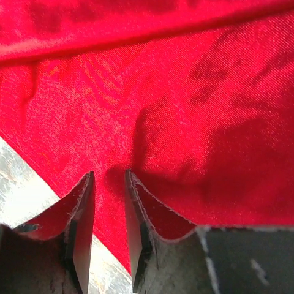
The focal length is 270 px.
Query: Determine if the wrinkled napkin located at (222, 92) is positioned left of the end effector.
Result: no
